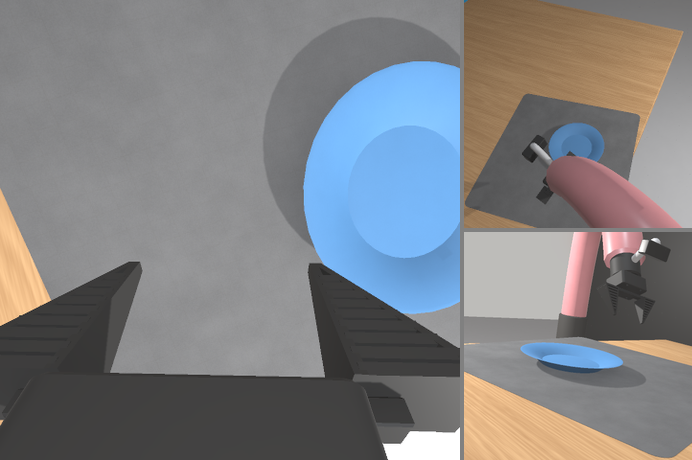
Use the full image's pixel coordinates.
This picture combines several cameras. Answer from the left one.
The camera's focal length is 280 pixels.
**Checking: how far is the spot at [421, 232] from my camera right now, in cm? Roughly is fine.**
19 centimeters

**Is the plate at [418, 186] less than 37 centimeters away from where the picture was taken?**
yes

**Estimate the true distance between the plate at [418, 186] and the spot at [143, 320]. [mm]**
200 millimeters

